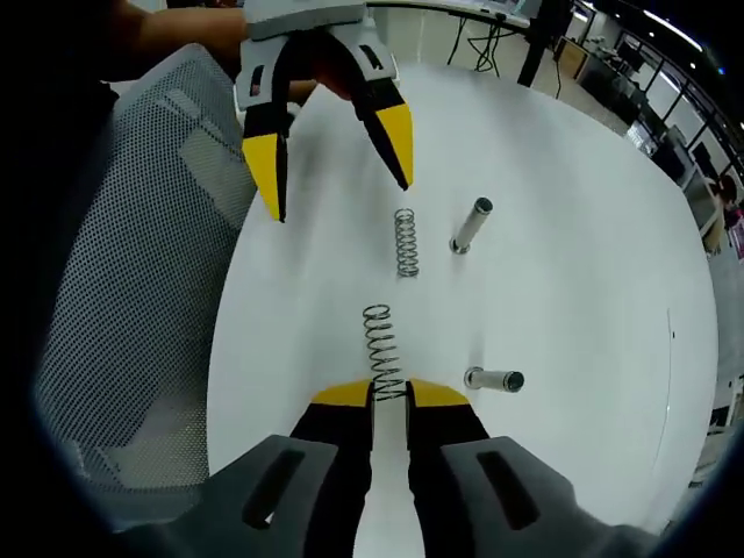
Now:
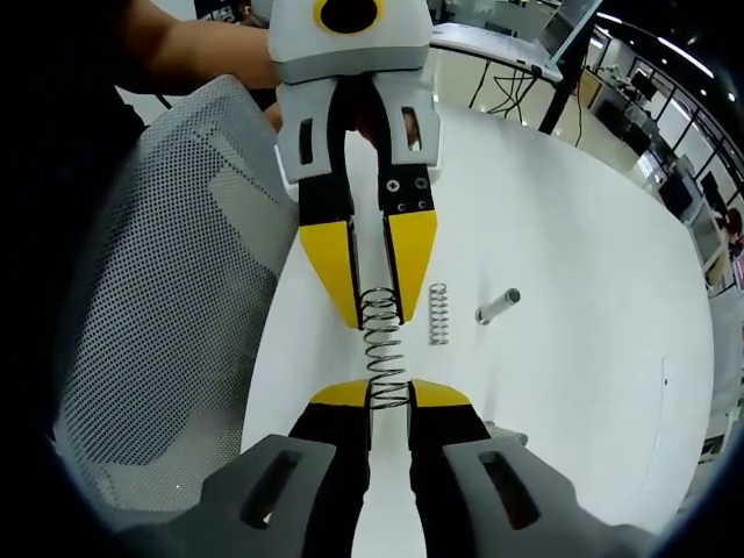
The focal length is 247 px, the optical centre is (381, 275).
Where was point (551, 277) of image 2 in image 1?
[533, 212]
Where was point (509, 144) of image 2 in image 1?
[482, 96]
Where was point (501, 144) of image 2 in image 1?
[473, 96]
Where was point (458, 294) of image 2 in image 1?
[429, 226]
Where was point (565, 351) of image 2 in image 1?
[558, 288]
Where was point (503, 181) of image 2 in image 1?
[475, 126]
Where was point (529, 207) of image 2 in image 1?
[504, 148]
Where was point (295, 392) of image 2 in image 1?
[258, 340]
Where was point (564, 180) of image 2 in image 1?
[542, 128]
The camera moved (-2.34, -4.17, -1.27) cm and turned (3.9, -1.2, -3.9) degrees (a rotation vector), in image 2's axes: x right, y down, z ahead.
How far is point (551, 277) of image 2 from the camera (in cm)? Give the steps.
In image 1: (533, 212)
Lens distortion: too large to triangulate
Estimated depth ~ 22.7 cm
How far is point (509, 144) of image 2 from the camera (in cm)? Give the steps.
In image 1: (482, 96)
Lens distortion: too large to triangulate
Estimated depth ~ 33.0 cm
